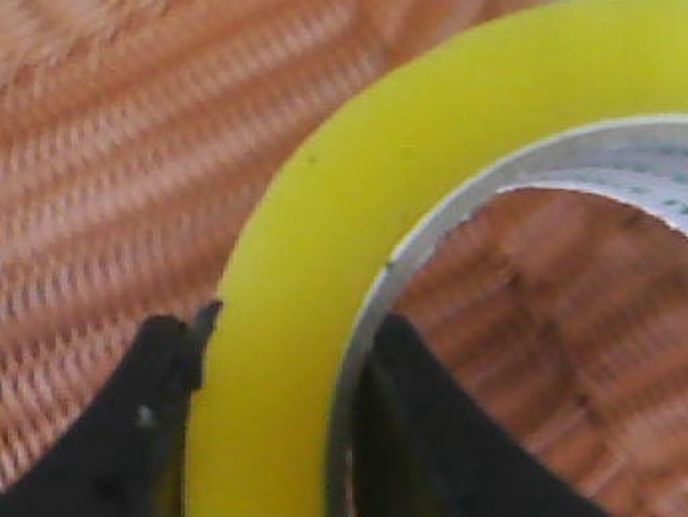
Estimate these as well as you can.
Query: Depth to pixel (321, 237), please.
[A] 5.4 cm
[B] 10.3 cm
Result: B
Query: How much distance separates the camera from pixel (448, 92)?
[A] 10.7 cm
[B] 22.6 cm
[C] 5.1 cm
Result: A
Query: Work out which of pixel (583, 504) and pixel (84, 209) is closer to the camera.
[A] pixel (583, 504)
[B] pixel (84, 209)
Result: A
Query: Quick one: depth of pixel (577, 207)?
[A] 13.9 cm
[B] 26.7 cm
Result: B
